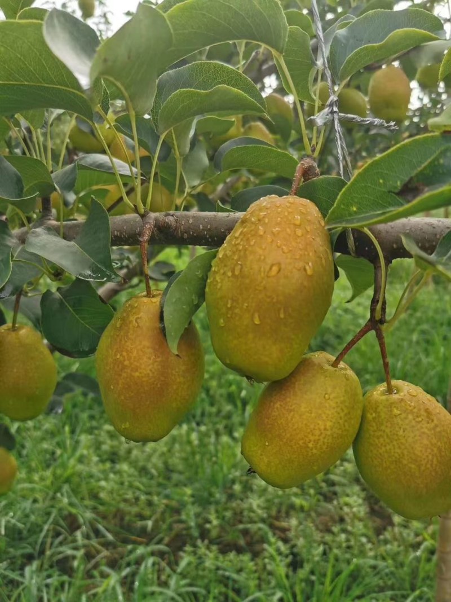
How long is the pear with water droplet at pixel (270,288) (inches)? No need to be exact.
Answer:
4 inches.
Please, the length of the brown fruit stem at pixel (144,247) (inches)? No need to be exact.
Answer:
2 inches.
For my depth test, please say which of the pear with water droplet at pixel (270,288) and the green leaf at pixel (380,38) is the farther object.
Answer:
The green leaf.
